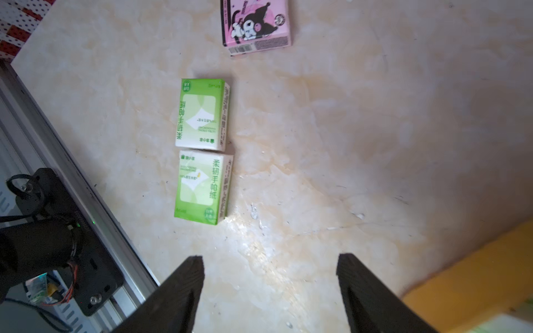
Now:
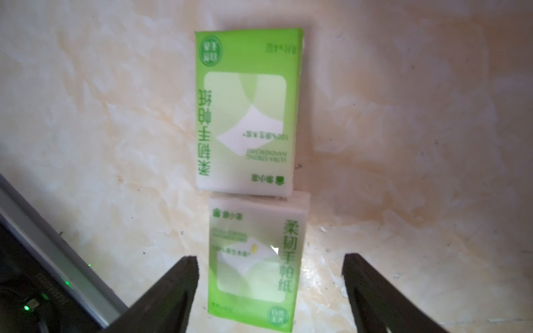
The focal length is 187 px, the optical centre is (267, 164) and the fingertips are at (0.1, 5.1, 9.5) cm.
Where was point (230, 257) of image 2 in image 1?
[187, 180]
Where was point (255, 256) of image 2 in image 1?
[199, 179]
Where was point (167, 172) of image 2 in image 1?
[162, 146]
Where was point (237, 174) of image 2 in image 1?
[193, 137]
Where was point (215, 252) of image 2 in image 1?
[180, 178]
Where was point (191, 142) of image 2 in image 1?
[176, 127]
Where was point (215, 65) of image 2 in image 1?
[187, 91]
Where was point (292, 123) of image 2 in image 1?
[218, 116]
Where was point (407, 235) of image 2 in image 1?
[283, 178]
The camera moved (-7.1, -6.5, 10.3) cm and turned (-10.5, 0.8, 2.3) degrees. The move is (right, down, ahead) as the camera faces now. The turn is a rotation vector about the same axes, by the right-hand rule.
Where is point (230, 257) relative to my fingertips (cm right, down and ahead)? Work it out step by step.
In image 1: (187, 180)
Lens distortion: small
With the camera's turn undone = (187, 180) rotated by (10.5, -0.8, -2.3) degrees = (184, 149)
Shift in y = 149 - 257 = -108 px
Pixels from centre = 149 - 164 = -15 px
Depth = (focal length * move down - pixels from centre * move ahead) / shift = (187 * (-6.5) - (-15) * 10.3) / (-108) = (-1215.5 - (-154.5)) / (-108) = -1061 / (-108) = 9.8 cm
Right of the camera ≈ -2.0 cm
Down from the camera ≈ 4.5 cm
From the fingertips = (right, down, depth) - fingertips = (-2.0, 4.5, 9.8) - (0.1, 5.1, 9.5) = (-2.1, -0.6, 0.3) cm
If I closed now, would that point be between the fingertips? maybe
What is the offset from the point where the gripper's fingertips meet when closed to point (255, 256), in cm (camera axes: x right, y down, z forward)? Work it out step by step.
In image 1: (199, 179)
Lens distortion: small
With the camera's turn undone = (199, 179) rotated by (10.5, -0.8, -2.3) degrees = (196, 147)
Shift in y = 147 - 256 = -109 px
Pixels from centre = 147 - 164 = -17 px
Depth = (focal length * move down - pixels from centre * move ahead) / shift = (187 * (-6.5) - (-17) * 10.3) / (-109) = (-1215.5 - (-175.1)) / (-109) = -1040.4 / (-109) = 9.5 cm
Right of the camera ≈ -0.6 cm
Down from the camera ≈ 4.4 cm
From the fingertips = (right, down, depth) - fingertips = (-0.6, 4.4, 9.5) - (0.1, 5.1, 9.5) = (-0.7, -0.7, 0.0) cm
If I closed now, would that point be between the fingertips? yes
